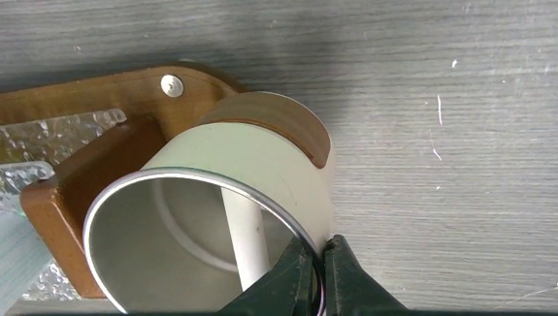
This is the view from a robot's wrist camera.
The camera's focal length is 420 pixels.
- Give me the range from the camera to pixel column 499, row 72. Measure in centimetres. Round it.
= 20
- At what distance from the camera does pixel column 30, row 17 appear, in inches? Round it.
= 10
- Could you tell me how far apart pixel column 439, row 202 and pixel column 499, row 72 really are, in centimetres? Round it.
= 8
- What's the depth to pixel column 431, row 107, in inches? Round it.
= 9
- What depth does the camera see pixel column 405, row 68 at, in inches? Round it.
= 8
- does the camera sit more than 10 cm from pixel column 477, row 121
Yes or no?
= Yes.
